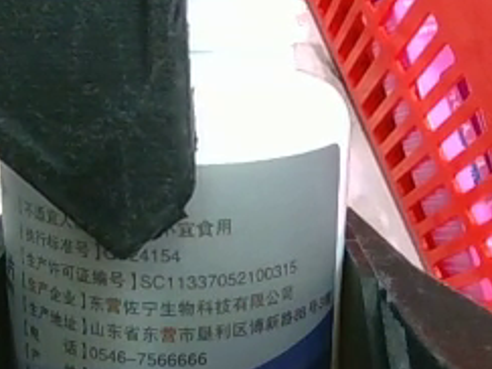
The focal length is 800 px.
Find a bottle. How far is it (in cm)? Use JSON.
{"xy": [175, 363], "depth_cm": 9.8}
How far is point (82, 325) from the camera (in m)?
0.100
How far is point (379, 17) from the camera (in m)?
0.358
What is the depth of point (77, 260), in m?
0.098
